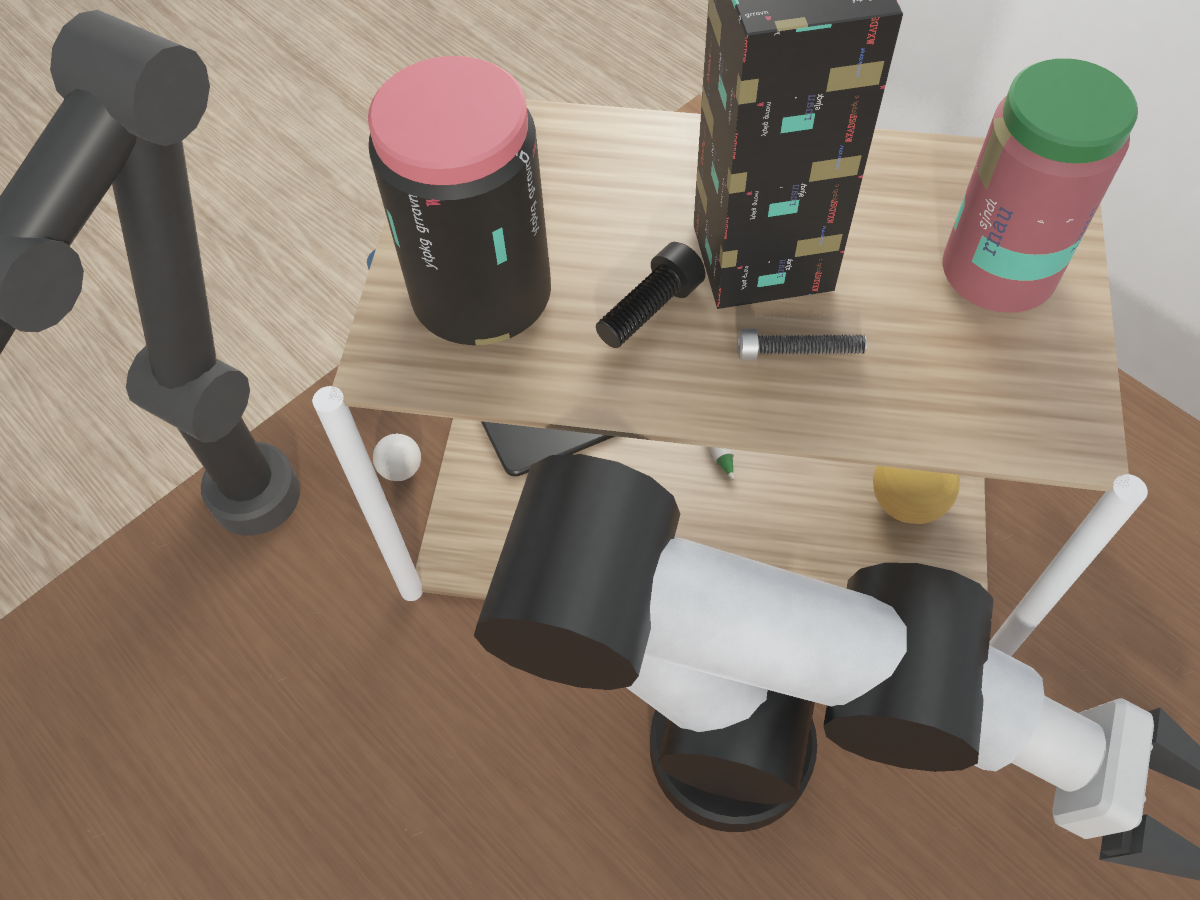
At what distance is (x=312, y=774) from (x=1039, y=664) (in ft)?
1.816

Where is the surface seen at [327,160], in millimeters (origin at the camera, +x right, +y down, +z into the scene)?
(-495, -526, 2018)

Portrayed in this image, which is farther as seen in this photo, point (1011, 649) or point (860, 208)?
point (1011, 649)

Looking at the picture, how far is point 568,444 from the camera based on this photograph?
0.942m

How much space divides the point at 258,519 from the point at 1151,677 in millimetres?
705

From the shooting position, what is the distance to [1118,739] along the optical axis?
2.208 feet

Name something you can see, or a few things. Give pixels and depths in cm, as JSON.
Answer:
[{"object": "bolt", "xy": [797, 344], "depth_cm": 64.2}, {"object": "box", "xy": [786, 139], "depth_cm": 56.0}]

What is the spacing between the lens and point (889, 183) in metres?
0.722

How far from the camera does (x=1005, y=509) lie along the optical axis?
0.915m

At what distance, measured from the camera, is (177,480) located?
168.8 centimetres

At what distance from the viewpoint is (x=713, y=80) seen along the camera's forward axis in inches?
22.86

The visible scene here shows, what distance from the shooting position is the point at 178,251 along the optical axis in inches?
27.30

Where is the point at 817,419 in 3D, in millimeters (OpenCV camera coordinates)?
(124, -17, 633)

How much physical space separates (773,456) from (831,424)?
31.0cm

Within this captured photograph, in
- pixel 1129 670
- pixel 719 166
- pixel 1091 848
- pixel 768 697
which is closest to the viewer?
pixel 719 166

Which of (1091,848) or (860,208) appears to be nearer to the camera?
(860,208)

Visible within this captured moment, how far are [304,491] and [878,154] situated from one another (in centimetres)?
53.3

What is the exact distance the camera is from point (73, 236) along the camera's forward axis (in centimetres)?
64.4
